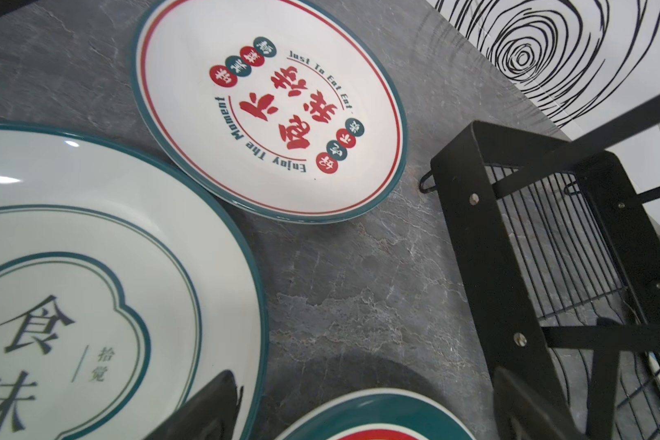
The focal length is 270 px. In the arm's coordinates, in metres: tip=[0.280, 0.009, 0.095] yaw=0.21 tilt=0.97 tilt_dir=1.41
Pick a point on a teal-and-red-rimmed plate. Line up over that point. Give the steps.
Teal-and-red-rimmed plate: at (269, 104)
Where the gripper would land: (299, 366)
Offset right in the image ≈ -0.042 m
Offset up in the image ≈ 0.177 m
Image right, in the arm's axes = (cos(yaw), sin(yaw)) = (cos(0.21), sin(0.21)) = (0.978, 0.208)
Image up, in the arm's axes = (-sin(yaw), cos(yaw)) = (-0.208, 0.978)
Move = offset right × image right + offset up × image up = -0.042 × (0.978, 0.208) + 0.177 × (-0.208, 0.978) = (-0.078, 0.164) m
Goal = tip + move = (0.280, 0.009) + (-0.078, 0.164) = (0.202, 0.173) m
Distance to move = √((-0.078)² + 0.164²) = 0.182 m
Already lined up (within 0.02 m)? 0.182 ≥ 0.02, so no
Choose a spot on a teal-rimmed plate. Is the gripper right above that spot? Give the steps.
Teal-rimmed plate: at (122, 304)
Where the gripper would land: (299, 366)
Offset right in the image ≈ -0.094 m
Offset up in the image ≈ 0.028 m
Image right, in the arm's axes = (cos(yaw), sin(yaw)) = (cos(0.21), sin(0.21)) = (0.978, 0.208)
Image up, in the arm's axes = (-sin(yaw), cos(yaw)) = (-0.208, 0.978)
Move = offset right × image right + offset up × image up = -0.094 × (0.978, 0.208) + 0.028 × (-0.208, 0.978) = (-0.098, 0.008) m
Goal = tip + move = (0.280, 0.009) + (-0.098, 0.008) = (0.182, 0.017) m
Distance to move = √((-0.098)² + 0.008²) = 0.098 m
Lined up (within 0.02 m)? 0.098 ≥ 0.02, so no
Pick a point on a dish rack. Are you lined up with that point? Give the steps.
Dish rack: at (580, 305)
Where the gripper would land: (299, 366)
Offset right in the image ≈ 0.330 m
Offset up in the image ≈ 0.052 m
Image right, in the arm's axes = (cos(yaw), sin(yaw)) = (cos(0.21), sin(0.21)) = (0.978, 0.208)
Image up, in the arm's axes = (-sin(yaw), cos(yaw)) = (-0.208, 0.978)
Move = offset right × image right + offset up × image up = 0.330 × (0.978, 0.208) + 0.052 × (-0.208, 0.978) = (0.312, 0.119) m
Goal = tip + move = (0.280, 0.009) + (0.312, 0.119) = (0.592, 0.128) m
Distance to move = √(0.312² + 0.119²) = 0.334 m
Lined up (within 0.02 m)? 0.334 ≥ 0.02, so no
